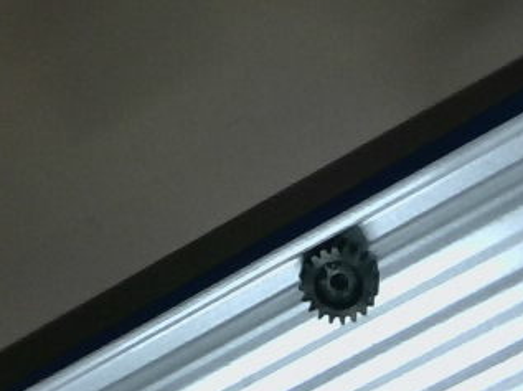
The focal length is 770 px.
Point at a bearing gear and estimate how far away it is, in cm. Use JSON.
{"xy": [339, 276], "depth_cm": 21.0}
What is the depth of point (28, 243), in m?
0.219
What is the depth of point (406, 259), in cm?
21.8
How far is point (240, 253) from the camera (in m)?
0.220
